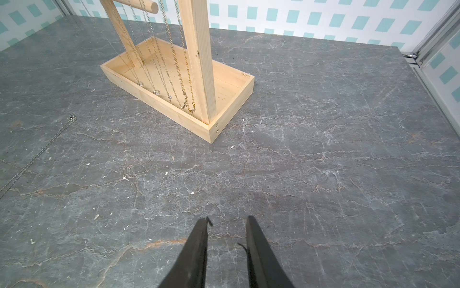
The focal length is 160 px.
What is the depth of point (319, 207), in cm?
22.5
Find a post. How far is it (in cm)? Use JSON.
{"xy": [203, 89], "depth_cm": 21.6}
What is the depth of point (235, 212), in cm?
22.3
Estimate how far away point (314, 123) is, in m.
0.307
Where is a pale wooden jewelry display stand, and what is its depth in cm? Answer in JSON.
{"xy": [222, 86], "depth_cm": 36.5}
